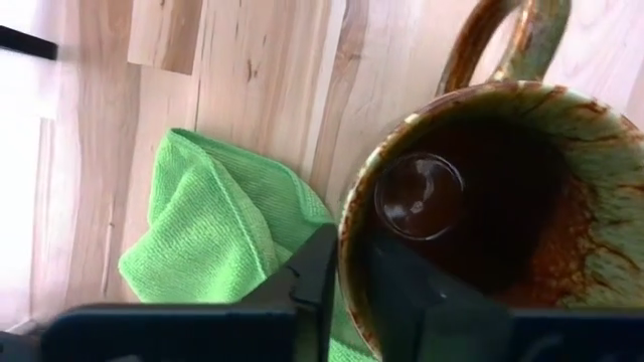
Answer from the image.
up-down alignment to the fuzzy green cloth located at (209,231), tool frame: Down 3.2 centimetres
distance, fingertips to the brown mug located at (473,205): 7.4 centimetres
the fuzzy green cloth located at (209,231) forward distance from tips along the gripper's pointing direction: 6.6 centimetres
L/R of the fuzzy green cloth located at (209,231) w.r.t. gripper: Left
